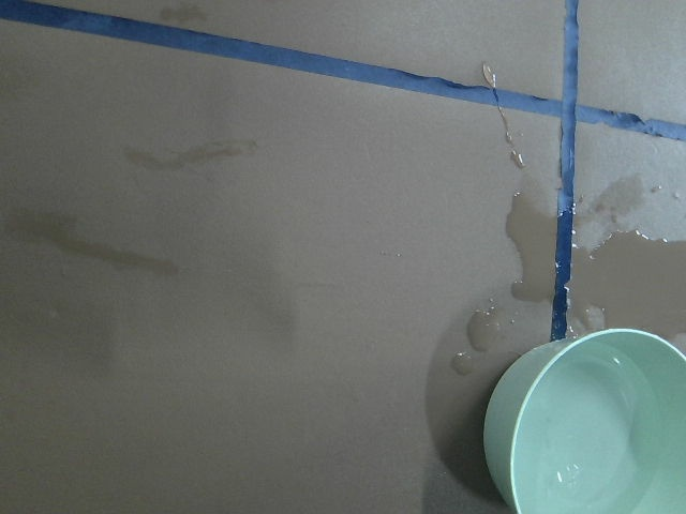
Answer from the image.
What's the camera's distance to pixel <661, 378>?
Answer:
10.3 inches
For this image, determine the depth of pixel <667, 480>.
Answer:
10.3 inches
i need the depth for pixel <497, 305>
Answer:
10.7 inches
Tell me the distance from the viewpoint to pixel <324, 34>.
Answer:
10.0 inches
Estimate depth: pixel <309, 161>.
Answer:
9.8 inches
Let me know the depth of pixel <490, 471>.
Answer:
10.2 inches
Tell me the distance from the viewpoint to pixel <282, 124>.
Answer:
9.7 inches
